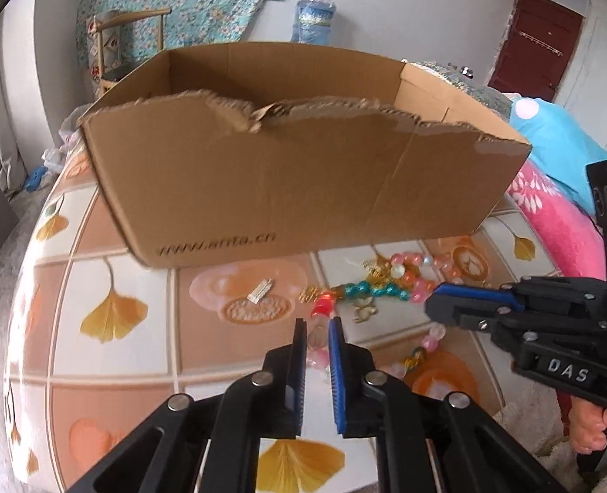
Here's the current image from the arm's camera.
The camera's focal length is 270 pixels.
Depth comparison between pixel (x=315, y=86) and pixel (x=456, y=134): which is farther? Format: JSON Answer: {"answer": "pixel (x=315, y=86)"}
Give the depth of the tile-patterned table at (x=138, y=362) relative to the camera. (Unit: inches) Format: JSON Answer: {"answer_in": 4.8}
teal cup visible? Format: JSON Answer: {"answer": false}
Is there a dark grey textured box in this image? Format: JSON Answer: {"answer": false}
